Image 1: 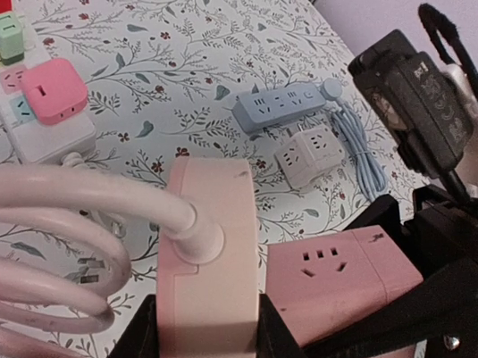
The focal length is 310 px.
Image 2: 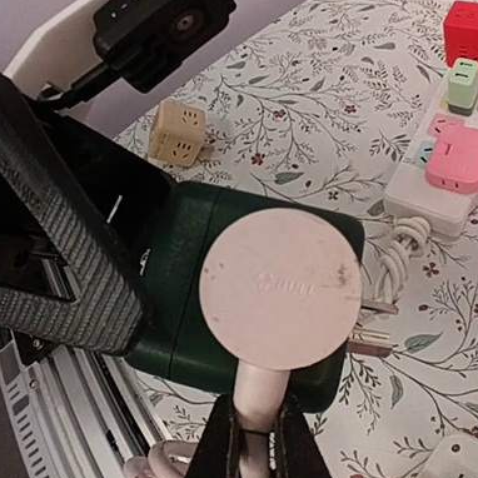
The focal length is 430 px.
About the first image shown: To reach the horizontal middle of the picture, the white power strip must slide right.
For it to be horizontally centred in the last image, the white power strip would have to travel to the left.
